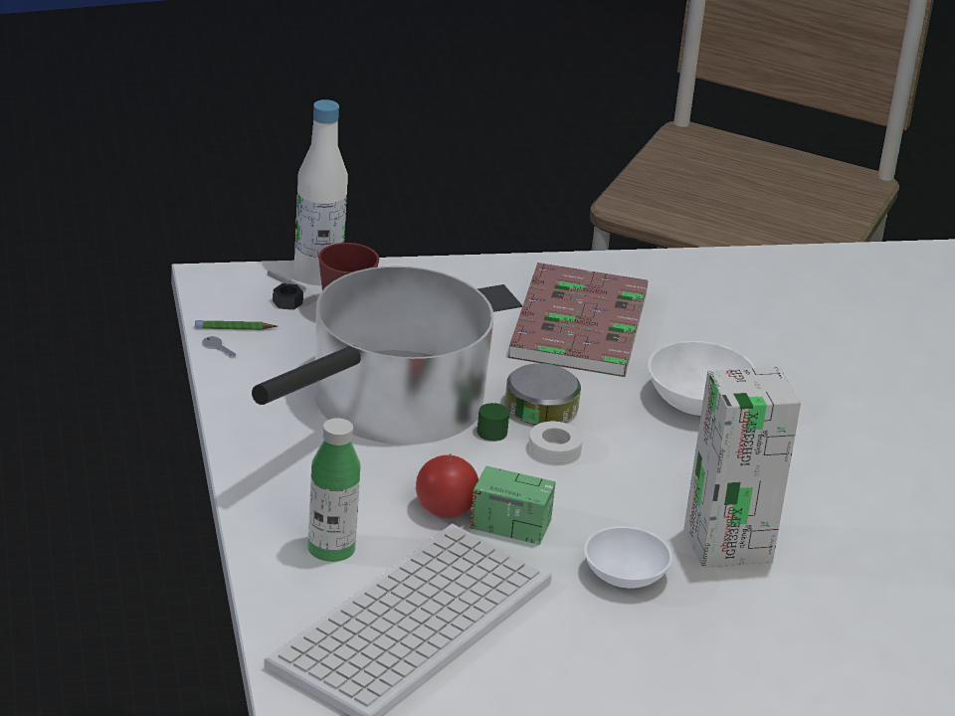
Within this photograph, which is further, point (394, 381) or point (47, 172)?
point (47, 172)

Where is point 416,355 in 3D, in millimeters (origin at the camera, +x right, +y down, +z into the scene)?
(-72, -3, 2867)

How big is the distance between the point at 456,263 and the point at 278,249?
1772mm

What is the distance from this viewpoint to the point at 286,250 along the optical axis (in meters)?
4.797

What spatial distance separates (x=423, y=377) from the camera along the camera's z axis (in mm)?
2669

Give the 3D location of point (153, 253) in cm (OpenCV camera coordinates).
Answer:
(-63.0, -20.4, 474.8)

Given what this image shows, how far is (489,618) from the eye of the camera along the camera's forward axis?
244.2 cm

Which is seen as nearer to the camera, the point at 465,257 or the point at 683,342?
the point at 683,342

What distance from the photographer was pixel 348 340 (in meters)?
2.840

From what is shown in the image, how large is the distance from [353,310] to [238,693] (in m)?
1.029

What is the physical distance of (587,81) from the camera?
18.221 ft

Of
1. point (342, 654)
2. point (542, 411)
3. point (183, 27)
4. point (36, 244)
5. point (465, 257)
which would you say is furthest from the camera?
point (183, 27)

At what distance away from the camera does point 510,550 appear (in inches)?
100.94

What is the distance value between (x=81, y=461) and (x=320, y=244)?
4.289 feet

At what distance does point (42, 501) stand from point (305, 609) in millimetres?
1670

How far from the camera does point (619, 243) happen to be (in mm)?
4924

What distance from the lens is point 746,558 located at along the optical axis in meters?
2.570
